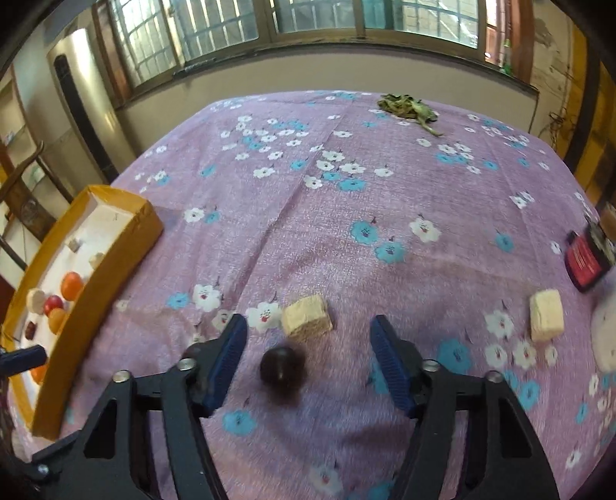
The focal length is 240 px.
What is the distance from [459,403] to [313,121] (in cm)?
38.9

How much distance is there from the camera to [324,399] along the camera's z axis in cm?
11.6

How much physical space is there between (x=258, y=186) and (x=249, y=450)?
23.5 centimetres

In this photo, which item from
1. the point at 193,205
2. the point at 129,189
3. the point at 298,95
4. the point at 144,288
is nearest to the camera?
the point at 144,288

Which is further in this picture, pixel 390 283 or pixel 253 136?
pixel 253 136

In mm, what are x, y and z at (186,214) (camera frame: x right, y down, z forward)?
(-130, -47, 233)

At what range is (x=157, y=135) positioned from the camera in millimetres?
1370

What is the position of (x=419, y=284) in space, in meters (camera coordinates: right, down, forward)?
(0.079, 0.020, 0.151)

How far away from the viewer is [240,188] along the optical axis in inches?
9.60

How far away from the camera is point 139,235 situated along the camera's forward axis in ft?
0.629

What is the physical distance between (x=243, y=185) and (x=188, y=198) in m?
0.070

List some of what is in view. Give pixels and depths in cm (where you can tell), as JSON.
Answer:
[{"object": "red-labelled jar", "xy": [587, 257]}, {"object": "tan block", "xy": [305, 317], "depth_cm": 12.3}]

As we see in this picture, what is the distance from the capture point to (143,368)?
0.441 ft

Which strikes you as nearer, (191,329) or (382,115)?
(191,329)

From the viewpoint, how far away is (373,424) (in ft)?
0.340

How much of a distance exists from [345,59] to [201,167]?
96.8cm

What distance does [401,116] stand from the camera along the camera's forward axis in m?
0.328

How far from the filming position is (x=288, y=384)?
11.4 centimetres
